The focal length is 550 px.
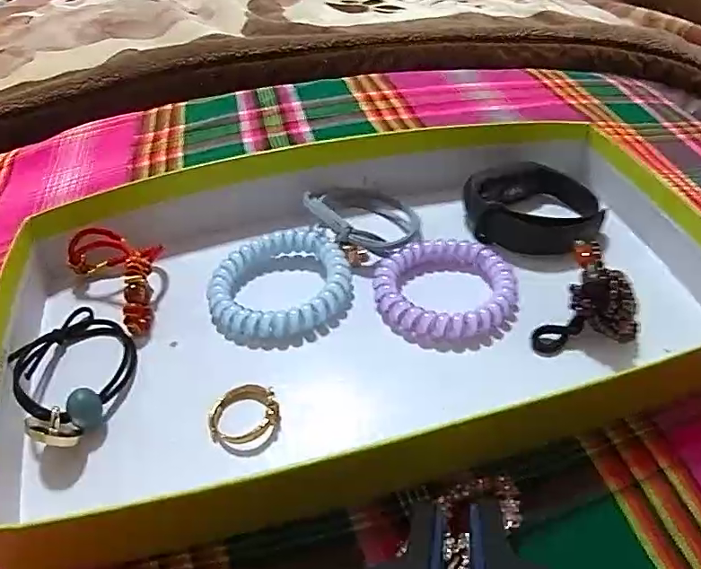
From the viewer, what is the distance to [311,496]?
5.25 inches

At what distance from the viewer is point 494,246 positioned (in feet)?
0.755

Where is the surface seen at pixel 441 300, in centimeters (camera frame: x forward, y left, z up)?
(20.6, -3.4, -0.6)

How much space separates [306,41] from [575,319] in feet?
1.387

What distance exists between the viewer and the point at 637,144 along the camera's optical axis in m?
0.316

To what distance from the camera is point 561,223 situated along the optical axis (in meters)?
0.217

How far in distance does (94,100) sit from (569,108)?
0.407 metres

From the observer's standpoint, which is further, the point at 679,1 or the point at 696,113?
the point at 679,1

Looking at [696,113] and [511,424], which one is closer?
[511,424]

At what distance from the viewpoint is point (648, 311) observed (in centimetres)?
20.0

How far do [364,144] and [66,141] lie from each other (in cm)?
22.9

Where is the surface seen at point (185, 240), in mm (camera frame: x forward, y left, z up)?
(239, 74, 21)

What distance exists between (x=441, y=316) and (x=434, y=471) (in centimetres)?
6.0

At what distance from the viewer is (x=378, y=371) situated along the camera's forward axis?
0.181 metres

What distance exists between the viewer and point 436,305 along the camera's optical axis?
203 mm

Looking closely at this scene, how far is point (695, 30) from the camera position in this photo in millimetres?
732

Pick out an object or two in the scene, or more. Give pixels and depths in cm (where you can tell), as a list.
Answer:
- brown blanket [372, 1]: 88.9 cm
- shallow yellow-green tray [301, 477]: 12.4 cm
- pink rhinestone hair clip [459, 561]
- gold ring [244, 418]
- black band [531, 200]
- red cord charm [130, 266]
